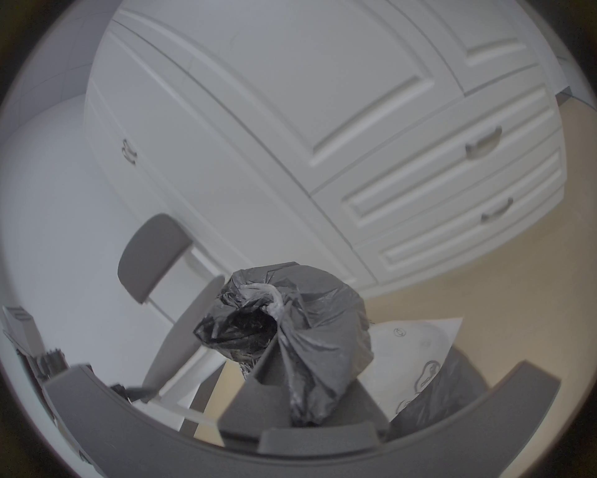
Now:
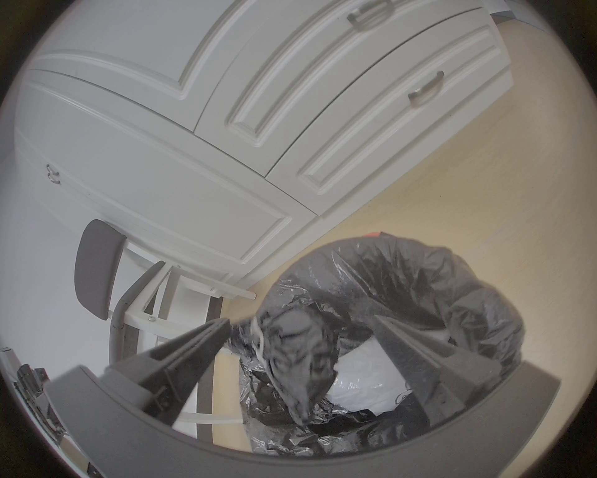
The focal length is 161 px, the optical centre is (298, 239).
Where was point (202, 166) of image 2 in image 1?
[304, 222]
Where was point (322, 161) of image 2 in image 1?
[401, 248]
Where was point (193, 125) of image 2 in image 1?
[312, 189]
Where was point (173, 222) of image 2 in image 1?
[249, 249]
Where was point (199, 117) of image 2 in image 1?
[320, 185]
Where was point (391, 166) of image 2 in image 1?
[448, 262]
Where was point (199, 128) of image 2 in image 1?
[317, 193]
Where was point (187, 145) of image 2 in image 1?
[298, 201]
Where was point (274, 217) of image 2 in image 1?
[343, 275]
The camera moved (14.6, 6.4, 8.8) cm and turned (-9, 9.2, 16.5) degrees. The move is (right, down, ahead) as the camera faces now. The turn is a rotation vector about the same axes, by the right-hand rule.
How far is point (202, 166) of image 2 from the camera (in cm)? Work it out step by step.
In image 1: (304, 222)
Lens distortion: too large to triangulate
Depth by eye ~ 31.2 cm
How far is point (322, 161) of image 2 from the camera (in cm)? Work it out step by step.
In image 1: (401, 248)
Lens distortion: too large to triangulate
Depth by eye ~ 33.2 cm
